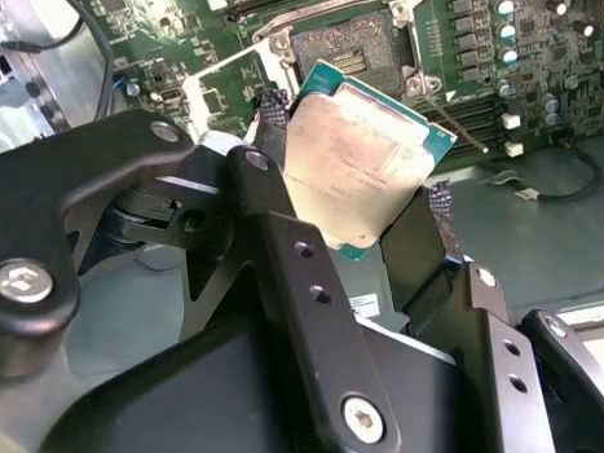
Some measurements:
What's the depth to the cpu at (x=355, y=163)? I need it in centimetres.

14.3 cm.

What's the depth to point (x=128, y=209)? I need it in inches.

3.9 in.

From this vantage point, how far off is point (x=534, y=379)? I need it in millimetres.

89 mm.

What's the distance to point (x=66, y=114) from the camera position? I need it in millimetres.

347 mm.

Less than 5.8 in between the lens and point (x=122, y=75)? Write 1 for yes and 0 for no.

0

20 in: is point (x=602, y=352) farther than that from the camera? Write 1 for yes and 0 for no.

0

